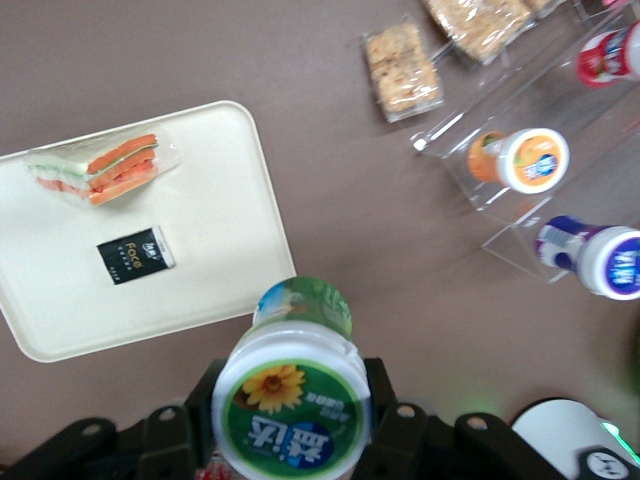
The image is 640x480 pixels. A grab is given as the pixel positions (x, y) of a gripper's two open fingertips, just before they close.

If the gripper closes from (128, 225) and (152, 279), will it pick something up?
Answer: Yes

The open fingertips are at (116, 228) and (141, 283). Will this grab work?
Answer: Yes

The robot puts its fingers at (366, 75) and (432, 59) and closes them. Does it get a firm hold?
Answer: Yes

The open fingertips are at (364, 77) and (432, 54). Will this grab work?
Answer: Yes

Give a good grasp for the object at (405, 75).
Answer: [[363, 80], [436, 60]]

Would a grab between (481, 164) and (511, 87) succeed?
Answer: No

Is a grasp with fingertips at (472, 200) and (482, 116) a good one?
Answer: No

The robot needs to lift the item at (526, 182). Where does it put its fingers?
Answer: [[511, 201], [523, 118]]

